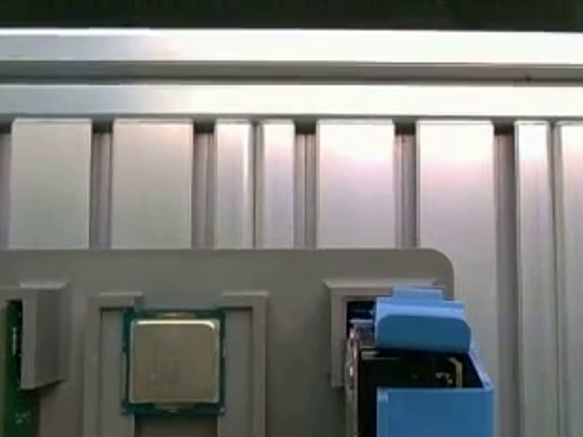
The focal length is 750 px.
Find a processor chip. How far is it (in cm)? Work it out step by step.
Pixel: (175, 349)
Opposite edges: (172, 410), (174, 312)
Size in pixels = √((174 − 172)² + (410 − 312)²) = 98 px
Physical size ≈ 3.5 cm
Distance from the camera = focal length × physical size ÷ size in pixels = 750 × 3.5 ÷ 98 = 26.8 cm
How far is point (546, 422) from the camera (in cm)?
29.0
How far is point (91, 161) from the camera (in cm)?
29.2
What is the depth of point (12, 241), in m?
0.285
